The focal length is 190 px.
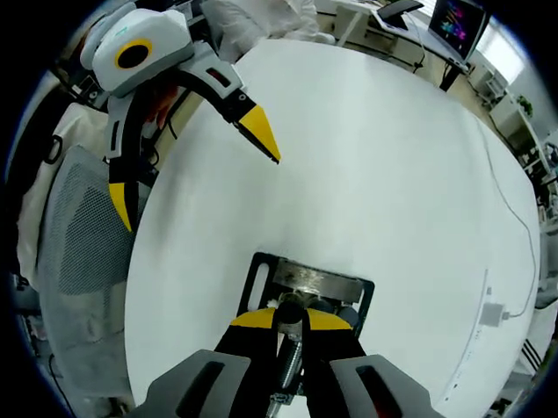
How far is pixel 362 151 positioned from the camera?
8.88 inches

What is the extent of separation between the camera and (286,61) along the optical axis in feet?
0.99

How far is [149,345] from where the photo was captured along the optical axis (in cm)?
16.6

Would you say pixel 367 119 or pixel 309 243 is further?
pixel 367 119

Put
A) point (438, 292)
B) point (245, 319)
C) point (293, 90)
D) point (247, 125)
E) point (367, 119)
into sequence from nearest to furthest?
point (245, 319)
point (247, 125)
point (438, 292)
point (367, 119)
point (293, 90)

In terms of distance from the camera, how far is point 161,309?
0.18 meters

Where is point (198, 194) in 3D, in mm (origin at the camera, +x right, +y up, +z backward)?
(-103, 19, -222)

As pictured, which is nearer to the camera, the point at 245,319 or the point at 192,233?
the point at 245,319

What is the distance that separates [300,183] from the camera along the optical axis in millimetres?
217

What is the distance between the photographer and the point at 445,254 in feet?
0.58

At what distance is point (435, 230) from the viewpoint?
189mm

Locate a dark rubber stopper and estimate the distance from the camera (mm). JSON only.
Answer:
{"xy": [289, 312], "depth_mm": 114}

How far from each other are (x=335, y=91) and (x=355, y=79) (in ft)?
0.24

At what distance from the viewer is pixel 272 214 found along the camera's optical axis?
0.684ft

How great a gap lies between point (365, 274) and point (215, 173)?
21.9cm

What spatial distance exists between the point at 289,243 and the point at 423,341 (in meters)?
0.24

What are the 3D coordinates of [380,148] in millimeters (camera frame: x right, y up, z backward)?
(142, 87, -226)

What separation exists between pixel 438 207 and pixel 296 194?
21.1 centimetres
